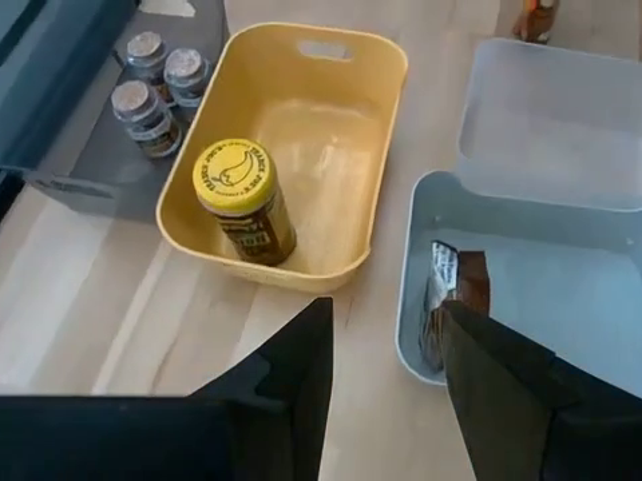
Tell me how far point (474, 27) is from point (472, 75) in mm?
94

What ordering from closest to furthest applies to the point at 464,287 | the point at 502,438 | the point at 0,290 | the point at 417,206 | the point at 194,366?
the point at 502,438 → the point at 464,287 → the point at 417,206 → the point at 194,366 → the point at 0,290

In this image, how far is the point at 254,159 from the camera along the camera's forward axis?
10.27 inches

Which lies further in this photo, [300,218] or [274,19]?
[274,19]

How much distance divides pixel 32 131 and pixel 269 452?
1.493 feet

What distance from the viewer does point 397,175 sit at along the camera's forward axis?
0.380 metres

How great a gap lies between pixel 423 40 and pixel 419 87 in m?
0.063

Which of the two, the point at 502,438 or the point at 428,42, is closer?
the point at 502,438

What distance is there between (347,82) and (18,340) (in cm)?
33.9

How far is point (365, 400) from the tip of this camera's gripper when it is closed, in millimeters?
220

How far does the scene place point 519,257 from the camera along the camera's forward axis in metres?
0.339

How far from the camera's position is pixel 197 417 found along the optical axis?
3.5 cm

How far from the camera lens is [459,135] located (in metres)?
0.391

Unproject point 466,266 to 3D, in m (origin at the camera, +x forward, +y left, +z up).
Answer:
(0.232, -0.079, -0.014)

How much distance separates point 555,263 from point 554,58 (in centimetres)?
16.8

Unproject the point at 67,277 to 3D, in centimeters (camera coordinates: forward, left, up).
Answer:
(36.1, 20.8, -3.0)

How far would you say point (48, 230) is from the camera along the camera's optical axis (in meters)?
0.380

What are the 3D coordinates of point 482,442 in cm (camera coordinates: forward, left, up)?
(7.7, -2.9, -3.7)

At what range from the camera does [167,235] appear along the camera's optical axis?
0.278 m

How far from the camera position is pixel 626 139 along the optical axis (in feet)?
1.240

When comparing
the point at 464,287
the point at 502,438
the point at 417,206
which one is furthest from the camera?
the point at 417,206

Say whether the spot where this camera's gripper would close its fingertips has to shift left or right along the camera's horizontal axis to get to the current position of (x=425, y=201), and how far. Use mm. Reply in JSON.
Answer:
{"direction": "right", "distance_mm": 61}

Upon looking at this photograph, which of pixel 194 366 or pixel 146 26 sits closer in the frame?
pixel 194 366

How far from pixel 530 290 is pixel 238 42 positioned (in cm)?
30.3

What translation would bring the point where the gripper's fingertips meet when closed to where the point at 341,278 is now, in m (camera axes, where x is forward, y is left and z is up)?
(0.176, 0.000, -0.005)

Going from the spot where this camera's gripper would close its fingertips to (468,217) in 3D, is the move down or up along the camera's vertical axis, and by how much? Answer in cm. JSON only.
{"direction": "up", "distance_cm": 3.8}

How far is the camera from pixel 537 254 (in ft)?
1.111
